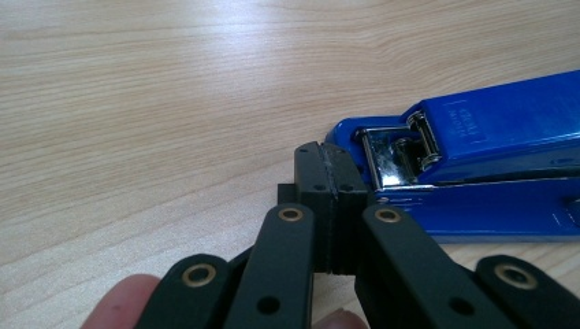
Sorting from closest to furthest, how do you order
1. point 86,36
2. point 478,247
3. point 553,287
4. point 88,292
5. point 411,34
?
point 553,287
point 88,292
point 478,247
point 86,36
point 411,34

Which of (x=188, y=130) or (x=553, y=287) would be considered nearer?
(x=553, y=287)

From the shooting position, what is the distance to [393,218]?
69 millimetres

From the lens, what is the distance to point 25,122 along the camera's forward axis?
0.108 m

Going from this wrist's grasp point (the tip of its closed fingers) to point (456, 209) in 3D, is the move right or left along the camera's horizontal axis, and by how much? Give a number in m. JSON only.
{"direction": "right", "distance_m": 0.048}

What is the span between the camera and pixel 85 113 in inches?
4.44

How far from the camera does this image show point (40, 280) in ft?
0.274

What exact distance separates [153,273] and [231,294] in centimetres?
4.3

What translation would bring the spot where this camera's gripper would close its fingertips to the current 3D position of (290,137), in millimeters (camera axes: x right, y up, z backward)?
(-10, 17, -6)

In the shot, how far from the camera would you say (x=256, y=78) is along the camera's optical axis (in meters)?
0.133

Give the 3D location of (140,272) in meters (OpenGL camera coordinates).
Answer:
(-0.044, -0.032, -0.088)

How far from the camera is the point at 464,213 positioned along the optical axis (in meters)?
0.103

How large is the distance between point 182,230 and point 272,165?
39mm

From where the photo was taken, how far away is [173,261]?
0.090 meters

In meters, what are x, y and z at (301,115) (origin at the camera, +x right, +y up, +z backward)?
(0.005, 0.020, -0.125)

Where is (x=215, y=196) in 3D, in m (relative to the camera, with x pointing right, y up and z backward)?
(-0.025, -0.011, -0.103)

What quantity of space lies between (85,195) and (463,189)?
0.408ft

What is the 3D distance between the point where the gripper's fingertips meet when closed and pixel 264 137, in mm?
27

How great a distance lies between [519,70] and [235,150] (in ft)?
0.522

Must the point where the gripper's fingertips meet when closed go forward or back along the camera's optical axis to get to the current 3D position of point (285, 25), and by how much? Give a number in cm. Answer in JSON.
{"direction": "forward", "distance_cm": 4.1}

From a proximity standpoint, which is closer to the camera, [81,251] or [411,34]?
[81,251]

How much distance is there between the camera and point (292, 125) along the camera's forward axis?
0.122m

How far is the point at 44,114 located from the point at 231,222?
0.083 meters

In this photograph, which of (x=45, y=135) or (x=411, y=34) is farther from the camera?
(x=411, y=34)

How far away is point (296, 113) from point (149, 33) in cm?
8.1

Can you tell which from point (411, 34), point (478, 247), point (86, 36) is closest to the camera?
point (478, 247)

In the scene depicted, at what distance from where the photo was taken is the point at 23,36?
12.9cm
